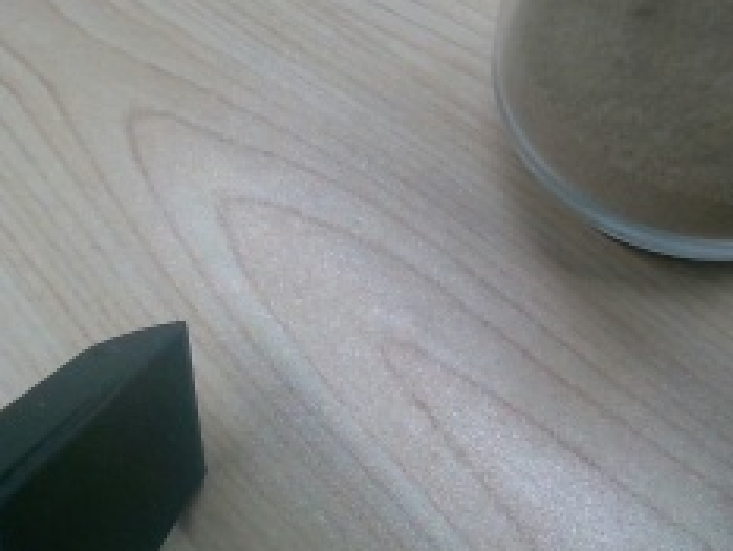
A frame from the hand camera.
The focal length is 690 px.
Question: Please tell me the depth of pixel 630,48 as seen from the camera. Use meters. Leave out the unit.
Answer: 0.062

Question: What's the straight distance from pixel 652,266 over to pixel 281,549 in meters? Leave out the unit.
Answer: 0.055

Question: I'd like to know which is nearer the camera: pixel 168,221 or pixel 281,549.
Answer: pixel 281,549

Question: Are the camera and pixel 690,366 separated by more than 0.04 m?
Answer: yes

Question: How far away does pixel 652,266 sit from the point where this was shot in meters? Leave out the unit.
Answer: 0.083

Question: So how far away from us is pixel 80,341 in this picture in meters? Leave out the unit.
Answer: 0.089

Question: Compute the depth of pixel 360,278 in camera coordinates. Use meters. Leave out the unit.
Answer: 0.088

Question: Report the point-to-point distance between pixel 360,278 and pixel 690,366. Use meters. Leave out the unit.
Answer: 0.042

